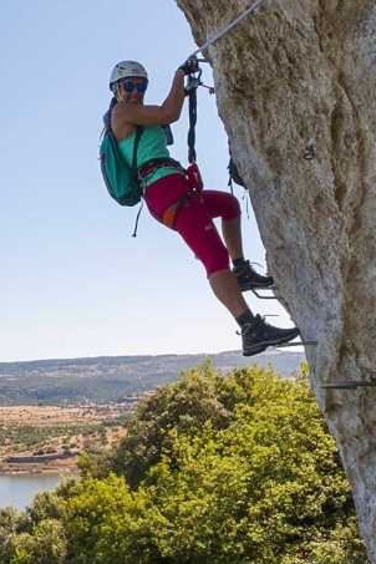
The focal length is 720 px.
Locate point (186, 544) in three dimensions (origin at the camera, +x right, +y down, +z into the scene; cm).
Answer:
(-4, 589, 1615)

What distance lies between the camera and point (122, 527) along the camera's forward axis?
62.1 feet

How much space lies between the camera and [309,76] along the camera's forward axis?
12.6 feet

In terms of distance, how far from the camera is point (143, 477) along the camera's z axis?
2710 centimetres

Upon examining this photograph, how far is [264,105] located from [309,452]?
45.3 ft

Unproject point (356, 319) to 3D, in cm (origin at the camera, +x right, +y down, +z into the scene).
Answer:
(94, 21, 401)

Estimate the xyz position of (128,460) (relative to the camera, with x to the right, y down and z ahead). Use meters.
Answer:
(-2.35, 7.09, 28.79)

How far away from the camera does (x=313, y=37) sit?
359 cm

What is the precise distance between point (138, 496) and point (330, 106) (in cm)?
1838

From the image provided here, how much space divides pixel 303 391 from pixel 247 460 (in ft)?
12.5

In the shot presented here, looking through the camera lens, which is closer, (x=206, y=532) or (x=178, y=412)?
(x=206, y=532)

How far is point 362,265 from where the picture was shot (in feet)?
12.6

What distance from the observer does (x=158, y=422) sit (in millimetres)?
27878

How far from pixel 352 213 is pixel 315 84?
71 centimetres

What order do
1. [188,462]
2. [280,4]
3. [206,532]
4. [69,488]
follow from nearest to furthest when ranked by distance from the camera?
[280,4] < [206,532] < [188,462] < [69,488]

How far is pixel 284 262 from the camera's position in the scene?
474 cm

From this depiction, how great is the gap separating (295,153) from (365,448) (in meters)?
1.84

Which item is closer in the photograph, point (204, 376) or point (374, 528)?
point (374, 528)

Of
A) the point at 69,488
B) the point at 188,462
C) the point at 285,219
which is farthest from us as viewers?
the point at 69,488

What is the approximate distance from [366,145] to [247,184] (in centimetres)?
141

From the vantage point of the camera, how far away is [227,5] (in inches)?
177

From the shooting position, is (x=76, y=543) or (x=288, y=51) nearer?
(x=288, y=51)

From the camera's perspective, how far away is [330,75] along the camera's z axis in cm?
360
